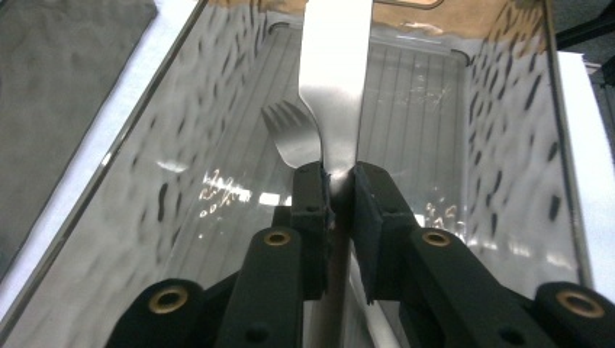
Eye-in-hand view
Which is at less depth: the point at (211,234) or the point at (572,328)?
Answer: the point at (572,328)
From this vantage point, how far off is the point at (460,158)?
Answer: ~19.2 centimeters
Point to a flat steel utensil. Answer "unknown" if you can't see it.
Answer: (334,80)
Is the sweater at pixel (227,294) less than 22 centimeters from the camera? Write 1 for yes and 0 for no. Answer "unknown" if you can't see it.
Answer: unknown
Where in the image do you see a steel fork, and how far from the camera (in cm)? Answer "unknown" if you can't see it.
Answer: (286,134), 18.3 centimeters
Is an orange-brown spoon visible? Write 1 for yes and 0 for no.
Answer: 0
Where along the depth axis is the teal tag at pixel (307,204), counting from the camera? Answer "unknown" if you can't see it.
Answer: unknown
